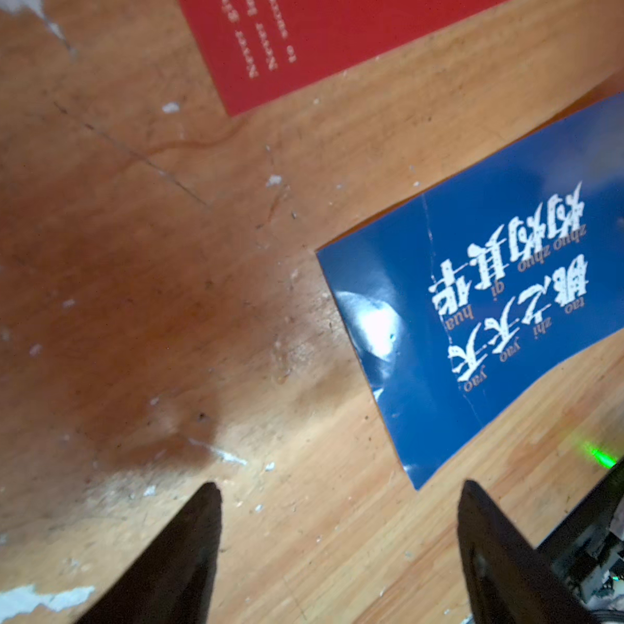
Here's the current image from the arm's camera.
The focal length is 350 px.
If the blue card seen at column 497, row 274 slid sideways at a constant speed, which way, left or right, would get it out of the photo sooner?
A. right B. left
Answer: A. right
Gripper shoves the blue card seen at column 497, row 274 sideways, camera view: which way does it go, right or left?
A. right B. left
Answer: A. right
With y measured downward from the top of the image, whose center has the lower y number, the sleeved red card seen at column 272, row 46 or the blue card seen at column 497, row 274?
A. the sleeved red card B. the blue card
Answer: A. the sleeved red card
